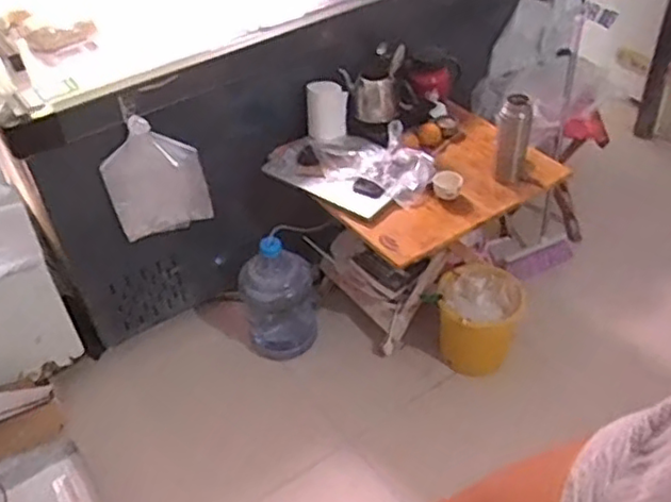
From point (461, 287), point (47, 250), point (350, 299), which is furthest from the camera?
point (350, 299)

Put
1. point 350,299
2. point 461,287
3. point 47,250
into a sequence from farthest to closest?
point 350,299 > point 461,287 > point 47,250

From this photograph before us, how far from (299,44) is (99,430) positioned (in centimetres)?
127.4

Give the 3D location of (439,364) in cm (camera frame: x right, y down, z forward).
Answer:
(31.6, 34.6, 209.1)

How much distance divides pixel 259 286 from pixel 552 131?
111.5cm

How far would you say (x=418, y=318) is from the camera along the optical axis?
2069 mm

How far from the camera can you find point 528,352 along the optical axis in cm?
195.1

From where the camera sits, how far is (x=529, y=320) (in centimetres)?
195.7

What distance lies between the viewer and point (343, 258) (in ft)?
7.227

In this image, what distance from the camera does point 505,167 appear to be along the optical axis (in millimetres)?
1874

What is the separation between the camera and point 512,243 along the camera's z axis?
247.5 centimetres

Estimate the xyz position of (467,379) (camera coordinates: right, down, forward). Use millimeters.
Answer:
(394, 385, 2059)

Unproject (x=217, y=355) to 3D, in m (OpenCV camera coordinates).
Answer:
(-0.387, 0.345, 2.260)

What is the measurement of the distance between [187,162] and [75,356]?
0.712 meters

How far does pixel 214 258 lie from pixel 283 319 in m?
0.353

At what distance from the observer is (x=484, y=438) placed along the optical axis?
2055 millimetres

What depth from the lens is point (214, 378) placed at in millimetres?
2229

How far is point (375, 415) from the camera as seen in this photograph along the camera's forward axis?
2.134 m

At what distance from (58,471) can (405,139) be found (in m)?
1.328

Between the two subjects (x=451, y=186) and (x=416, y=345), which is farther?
(x=416, y=345)

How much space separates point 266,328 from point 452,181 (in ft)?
2.346
